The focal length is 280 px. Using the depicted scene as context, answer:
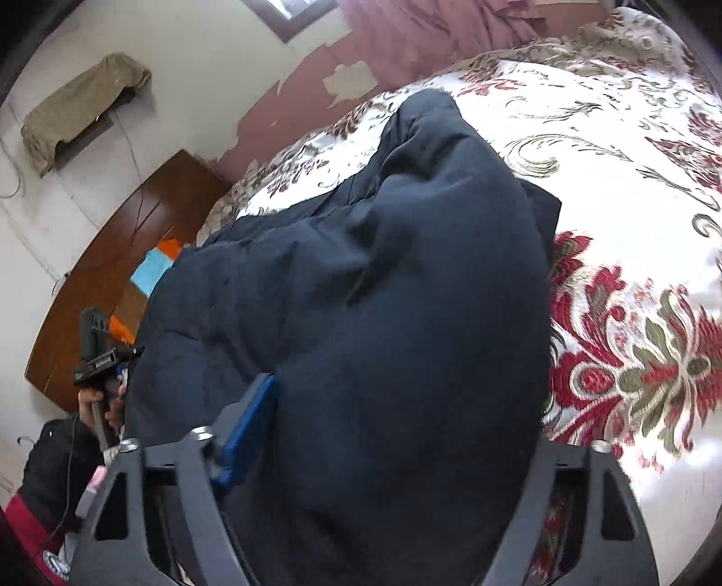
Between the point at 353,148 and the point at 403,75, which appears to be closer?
the point at 353,148

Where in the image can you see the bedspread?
(632,225)

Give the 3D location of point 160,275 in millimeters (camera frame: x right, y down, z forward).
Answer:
(-808, -117, 892)

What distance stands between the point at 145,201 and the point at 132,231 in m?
0.177

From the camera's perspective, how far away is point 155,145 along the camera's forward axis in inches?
40.81

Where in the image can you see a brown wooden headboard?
[113,252]

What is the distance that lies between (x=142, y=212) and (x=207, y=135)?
0.556 meters

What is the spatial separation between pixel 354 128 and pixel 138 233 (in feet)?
3.519

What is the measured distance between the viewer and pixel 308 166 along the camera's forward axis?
1.651 feet

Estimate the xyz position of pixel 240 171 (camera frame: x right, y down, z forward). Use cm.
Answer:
(-69.2, -75.6, 134.1)

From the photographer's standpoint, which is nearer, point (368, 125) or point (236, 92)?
point (368, 125)

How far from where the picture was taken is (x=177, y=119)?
3.400 ft

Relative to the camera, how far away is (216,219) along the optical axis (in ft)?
3.857

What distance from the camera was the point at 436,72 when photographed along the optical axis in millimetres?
683

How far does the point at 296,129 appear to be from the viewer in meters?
1.081

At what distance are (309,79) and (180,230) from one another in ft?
3.047

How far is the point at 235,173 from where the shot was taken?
4.458 ft

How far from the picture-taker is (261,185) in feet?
3.157

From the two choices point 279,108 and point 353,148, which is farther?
point 279,108
